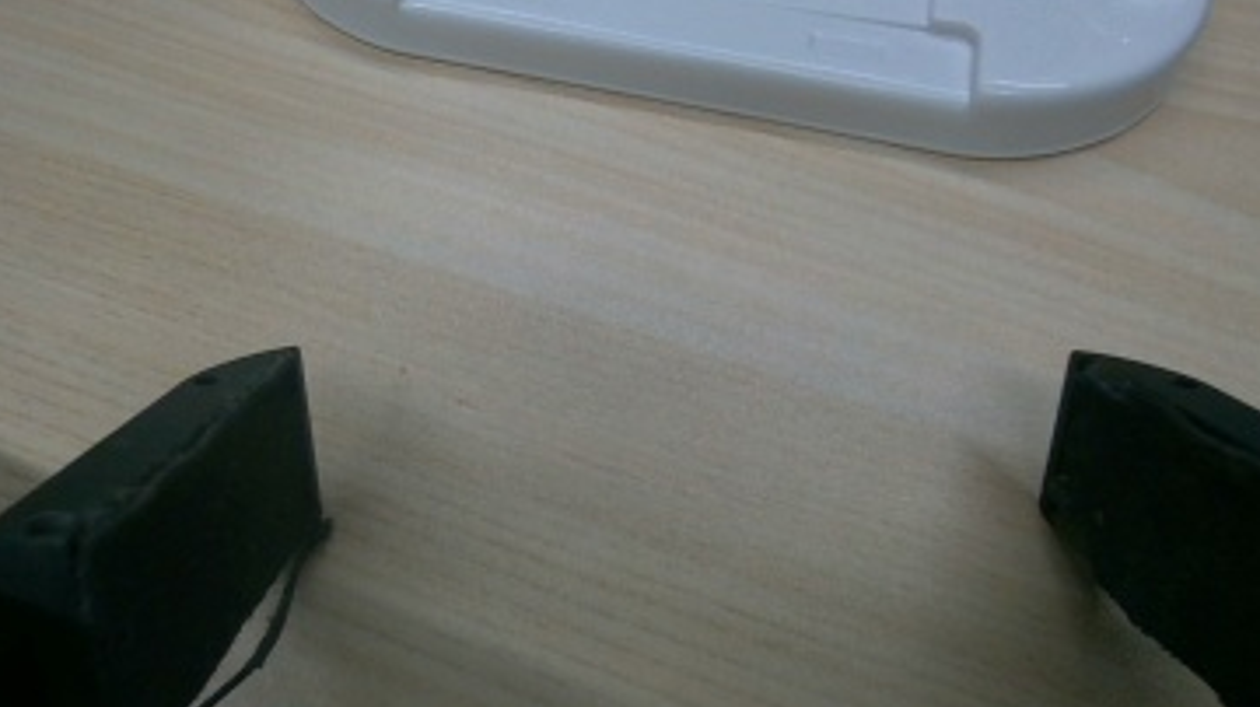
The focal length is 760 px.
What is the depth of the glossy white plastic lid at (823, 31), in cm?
12.5
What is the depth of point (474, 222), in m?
0.118
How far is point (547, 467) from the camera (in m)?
0.100
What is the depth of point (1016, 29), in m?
0.120
